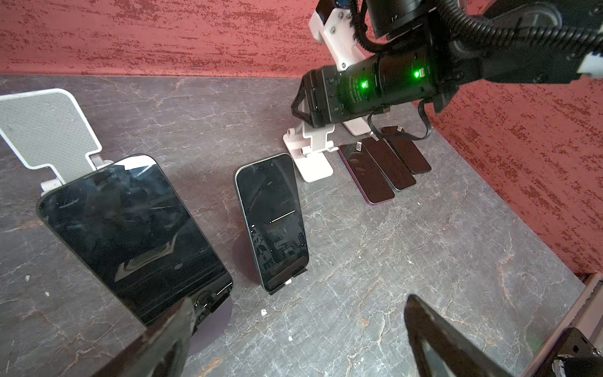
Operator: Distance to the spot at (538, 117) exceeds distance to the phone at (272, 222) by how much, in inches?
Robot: 10.5
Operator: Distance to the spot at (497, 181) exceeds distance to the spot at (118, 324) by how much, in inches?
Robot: 14.6
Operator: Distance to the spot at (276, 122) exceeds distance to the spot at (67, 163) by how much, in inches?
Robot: 9.3
